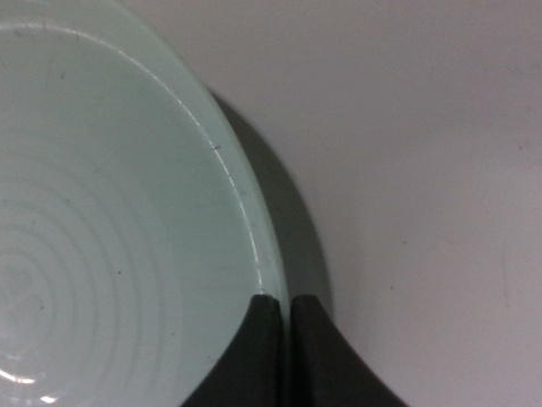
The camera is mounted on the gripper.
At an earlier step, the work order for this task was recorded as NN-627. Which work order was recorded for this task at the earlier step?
NN-627
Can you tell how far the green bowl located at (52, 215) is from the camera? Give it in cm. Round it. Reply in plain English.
The green bowl located at (52, 215) sits 14 centimeters from the camera.
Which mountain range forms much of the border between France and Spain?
The Pyrenees
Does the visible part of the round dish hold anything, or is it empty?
The visible part of the round dish is empty.
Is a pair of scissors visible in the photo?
No, there is no pair of scissors in view.
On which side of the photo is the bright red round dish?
The left, but it is pale greenish-white, not red.
